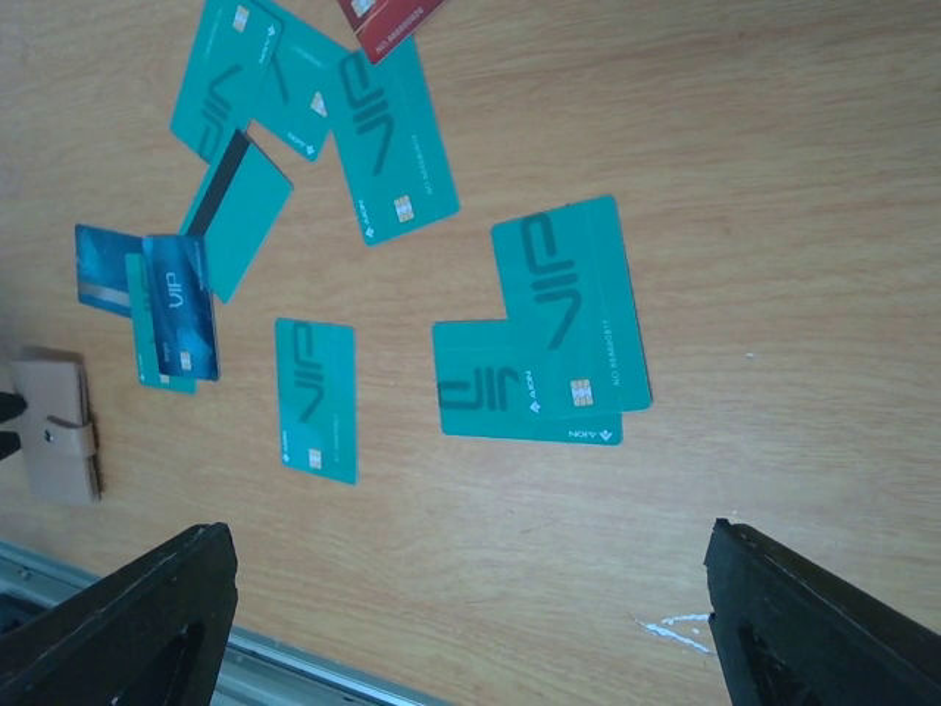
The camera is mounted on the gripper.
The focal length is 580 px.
What move, in millimeters along the camera axes (x right, y down, z forward), would bring the gripper's fingertips exactly to the blue VIP card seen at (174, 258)?

(-173, -88, 245)

Find x, y, z, in millimeters, such that the large teal card marked VIP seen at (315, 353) is at the fingertip point plus (x, y, z) along the camera axes x right, y down, z forward.

(-80, -31, 208)

